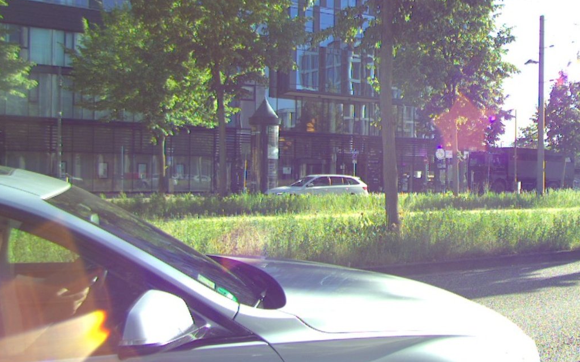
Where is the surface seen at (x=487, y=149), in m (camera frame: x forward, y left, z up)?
(39.98, -14.76, 2.28)

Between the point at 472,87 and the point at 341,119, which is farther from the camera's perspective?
the point at 341,119

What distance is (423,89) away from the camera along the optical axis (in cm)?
2222

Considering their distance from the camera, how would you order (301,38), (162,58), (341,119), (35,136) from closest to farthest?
1. (301,38)
2. (162,58)
3. (35,136)
4. (341,119)

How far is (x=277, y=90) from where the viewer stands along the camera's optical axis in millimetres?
46994

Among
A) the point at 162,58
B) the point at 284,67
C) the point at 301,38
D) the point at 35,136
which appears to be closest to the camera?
the point at 301,38

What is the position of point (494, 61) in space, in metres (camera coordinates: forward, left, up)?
(22.16, -8.49, 4.82)

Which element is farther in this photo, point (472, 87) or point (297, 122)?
point (297, 122)

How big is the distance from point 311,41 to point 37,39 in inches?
1455

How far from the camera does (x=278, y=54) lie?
1932cm

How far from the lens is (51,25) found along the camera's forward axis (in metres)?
41.3

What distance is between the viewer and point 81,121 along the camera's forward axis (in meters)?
42.0

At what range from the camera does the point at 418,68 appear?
20.8 meters

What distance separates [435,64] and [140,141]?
27.6 meters

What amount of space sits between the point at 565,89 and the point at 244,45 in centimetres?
3197

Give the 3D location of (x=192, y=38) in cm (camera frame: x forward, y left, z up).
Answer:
(2107, 347, 500)

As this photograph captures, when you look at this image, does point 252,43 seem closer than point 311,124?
Yes

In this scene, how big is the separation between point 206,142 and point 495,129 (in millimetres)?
22172

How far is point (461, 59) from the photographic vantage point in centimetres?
2424

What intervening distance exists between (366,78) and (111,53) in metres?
25.1

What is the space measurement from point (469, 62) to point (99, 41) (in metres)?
17.5

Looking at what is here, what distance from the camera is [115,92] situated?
28691 millimetres

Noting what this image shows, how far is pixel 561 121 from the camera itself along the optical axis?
38.8m
